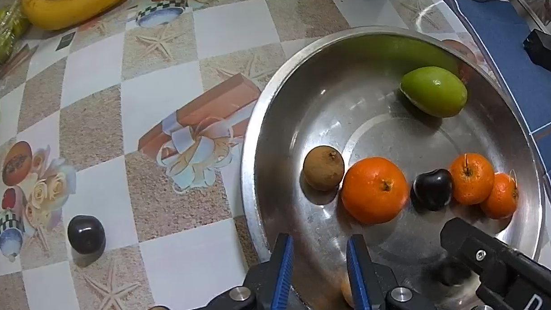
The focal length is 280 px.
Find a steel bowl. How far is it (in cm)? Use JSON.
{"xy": [338, 95], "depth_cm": 19.7}
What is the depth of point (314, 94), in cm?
18.5
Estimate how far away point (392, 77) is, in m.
0.212
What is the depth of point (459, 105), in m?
0.189
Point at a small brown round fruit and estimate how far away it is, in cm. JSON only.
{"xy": [323, 167], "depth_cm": 16.0}
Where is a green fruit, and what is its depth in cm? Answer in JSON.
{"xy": [433, 90], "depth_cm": 18.7}
